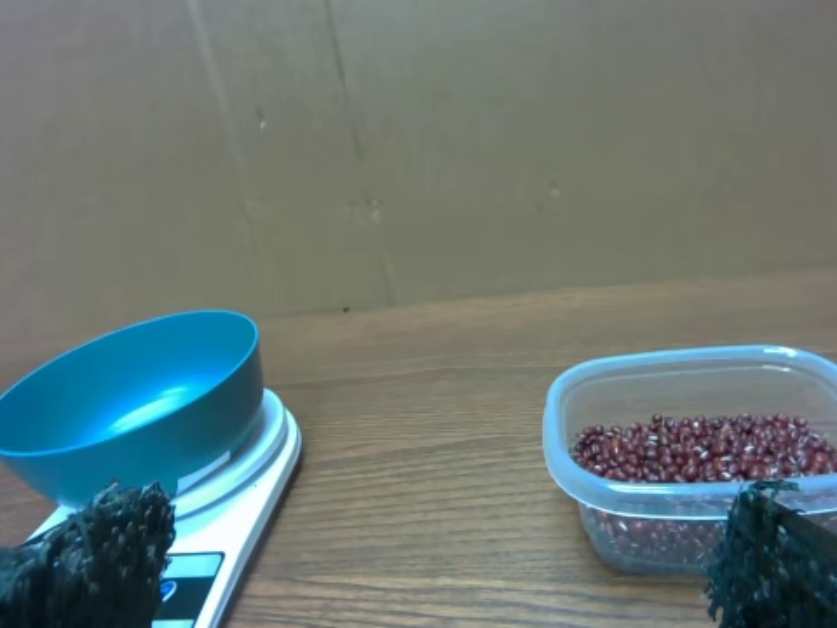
Still short of the blue bowl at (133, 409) after the jaws advance 0.5 m straight ahead? True or false?
False.
How big is the gap between the gripper tips and the white scale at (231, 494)?
The white scale is 0.307 m away.
Could you work out how far sideways the hand has to go to line up with the blue bowl?
Best guess: 0.244 m left.
